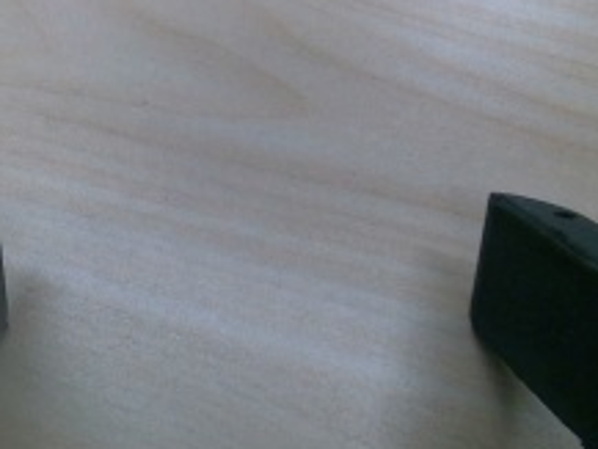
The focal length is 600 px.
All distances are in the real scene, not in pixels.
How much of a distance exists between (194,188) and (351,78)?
4.6 cm

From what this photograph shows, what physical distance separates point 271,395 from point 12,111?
0.08 meters

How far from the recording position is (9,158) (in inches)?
4.78

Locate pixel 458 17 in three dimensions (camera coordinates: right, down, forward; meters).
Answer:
(0.038, -0.051, 0.153)

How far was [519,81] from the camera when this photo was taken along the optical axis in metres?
0.15

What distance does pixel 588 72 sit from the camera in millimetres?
151

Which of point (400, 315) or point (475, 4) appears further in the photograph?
point (475, 4)

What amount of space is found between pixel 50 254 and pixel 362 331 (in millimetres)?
63

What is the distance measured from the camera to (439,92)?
0.472ft

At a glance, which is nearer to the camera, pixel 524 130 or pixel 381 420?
pixel 381 420

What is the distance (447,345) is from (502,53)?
7.2cm

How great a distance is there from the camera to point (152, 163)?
12.6cm

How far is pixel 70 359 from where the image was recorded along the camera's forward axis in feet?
0.35

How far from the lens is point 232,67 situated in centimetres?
13.9

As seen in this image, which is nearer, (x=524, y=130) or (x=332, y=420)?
(x=332, y=420)

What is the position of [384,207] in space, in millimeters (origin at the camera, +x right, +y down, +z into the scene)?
(17, -4, 131)

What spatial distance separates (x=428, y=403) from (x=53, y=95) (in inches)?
3.97

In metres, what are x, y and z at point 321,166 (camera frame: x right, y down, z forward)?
(0.004, -0.013, 0.132)

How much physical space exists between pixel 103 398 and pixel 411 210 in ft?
0.24

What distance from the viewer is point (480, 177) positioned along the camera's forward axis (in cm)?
13.7

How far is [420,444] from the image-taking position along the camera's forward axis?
11.3 cm
